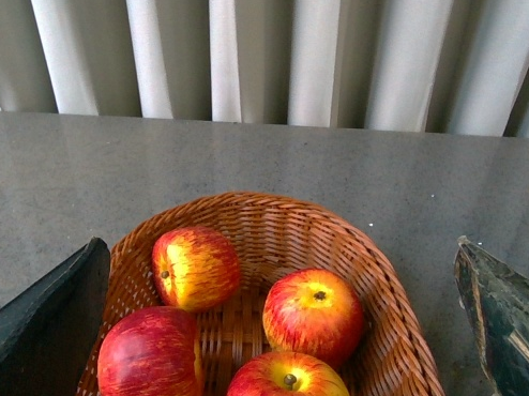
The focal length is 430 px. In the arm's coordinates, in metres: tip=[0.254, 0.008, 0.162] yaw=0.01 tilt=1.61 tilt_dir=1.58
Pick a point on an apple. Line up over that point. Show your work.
Apple: at (150, 372)
Spot straight below the gripper: below the picture
Gap right in the picture ≈ -0.054 m
Gap up in the picture ≈ 0.074 m
Picture right, in the arm's axes = (cos(yaw), sin(yaw)) = (cos(0.01), sin(0.01)) = (1.000, 0.010)
Picture up, in the arm's axes = (-sin(yaw), cos(yaw)) = (-0.010, 1.000)
Move = gap right · picture right + gap up · picture up = -0.054 · (1.000, 0.010) + 0.074 · (-0.010, 1.000) = (-0.055, 0.073) m
Target = tip + move = (0.254, 0.008) + (-0.055, 0.073) = (0.199, 0.081) m
Distance to move = √((-0.055)² + 0.073²) = 0.091 m
Lined up before moving (within 0.02 m)? 0.091 ≥ 0.02, so no
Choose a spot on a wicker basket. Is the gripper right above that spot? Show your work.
Wicker basket: at (281, 233)
Spot straight below the gripper: below the picture
Gap right in the picture ≈ 0.034 m
Gap up in the picture ≈ 0.241 m
Picture right, in the arm's axes = (cos(yaw), sin(yaw)) = (cos(0.01), sin(0.01)) = (1.000, 0.010)
Picture up, in the arm's axes = (-sin(yaw), cos(yaw)) = (-0.010, 1.000)
Move = gap right · picture right + gap up · picture up = 0.034 · (1.000, 0.010) + 0.241 · (-0.010, 1.000) = (0.032, 0.241) m
Target = tip + move = (0.254, 0.008) + (0.032, 0.241) = (0.286, 0.249) m
Distance to move = √(0.032² + 0.241²) = 0.243 m
Lined up (within 0.02 m)? 0.243 ≥ 0.02, so no
